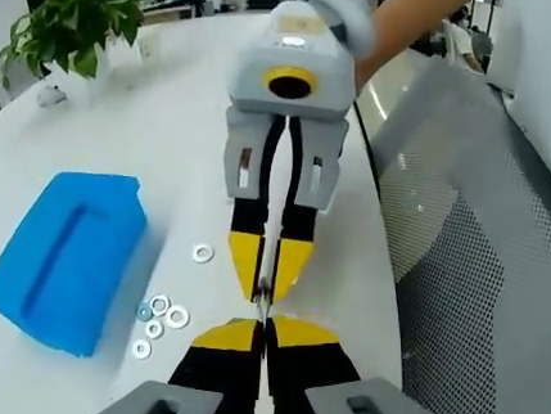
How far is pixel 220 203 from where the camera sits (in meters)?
0.28

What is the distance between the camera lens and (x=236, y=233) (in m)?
0.17

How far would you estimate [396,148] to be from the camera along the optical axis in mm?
325

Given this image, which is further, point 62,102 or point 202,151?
point 62,102

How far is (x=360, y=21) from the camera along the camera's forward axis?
116 millimetres

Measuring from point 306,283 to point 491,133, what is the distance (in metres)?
0.22

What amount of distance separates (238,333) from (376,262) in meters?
0.17

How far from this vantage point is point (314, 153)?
0.572ft

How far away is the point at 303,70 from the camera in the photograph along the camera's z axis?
4.67 inches

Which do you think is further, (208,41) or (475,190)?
(208,41)

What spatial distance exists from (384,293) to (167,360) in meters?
0.18

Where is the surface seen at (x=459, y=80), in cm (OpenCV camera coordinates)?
(20.5, -13.5, 22.4)

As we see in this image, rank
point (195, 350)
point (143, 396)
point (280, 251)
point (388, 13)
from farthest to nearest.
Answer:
point (388, 13) > point (280, 251) > point (195, 350) > point (143, 396)

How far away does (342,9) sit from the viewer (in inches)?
4.54

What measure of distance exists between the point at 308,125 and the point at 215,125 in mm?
252

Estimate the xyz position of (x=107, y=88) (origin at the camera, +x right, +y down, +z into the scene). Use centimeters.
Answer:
(-42.0, -29.6, 53.7)

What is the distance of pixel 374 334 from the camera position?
18.7 centimetres

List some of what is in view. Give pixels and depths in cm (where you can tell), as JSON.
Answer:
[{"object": "potted plant", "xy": [75, 14], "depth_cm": 29.6}, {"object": "tweezers", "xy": [266, 300]}, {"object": "blue container", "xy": [66, 259], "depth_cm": 21.5}]
